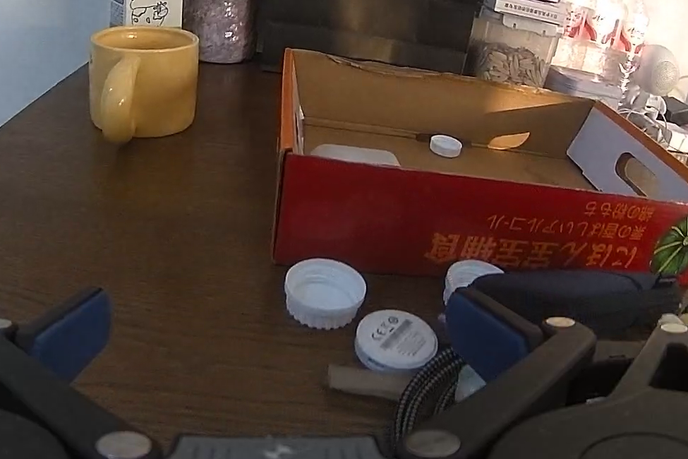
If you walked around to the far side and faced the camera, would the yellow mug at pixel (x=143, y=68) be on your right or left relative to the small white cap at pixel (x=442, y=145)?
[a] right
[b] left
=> [a] right
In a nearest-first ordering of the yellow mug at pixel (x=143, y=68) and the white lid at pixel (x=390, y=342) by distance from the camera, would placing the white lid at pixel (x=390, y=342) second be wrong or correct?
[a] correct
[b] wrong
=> [b] wrong
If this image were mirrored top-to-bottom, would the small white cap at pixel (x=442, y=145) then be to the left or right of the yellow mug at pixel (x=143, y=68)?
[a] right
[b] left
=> [a] right
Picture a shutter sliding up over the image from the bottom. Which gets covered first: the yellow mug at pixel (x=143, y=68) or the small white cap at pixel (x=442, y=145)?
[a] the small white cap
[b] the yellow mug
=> [a] the small white cap
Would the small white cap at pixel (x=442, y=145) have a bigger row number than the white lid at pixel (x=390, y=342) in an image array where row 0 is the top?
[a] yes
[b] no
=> [b] no
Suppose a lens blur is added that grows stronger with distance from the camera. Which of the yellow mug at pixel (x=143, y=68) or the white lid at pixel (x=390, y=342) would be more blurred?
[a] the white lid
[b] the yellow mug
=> [b] the yellow mug
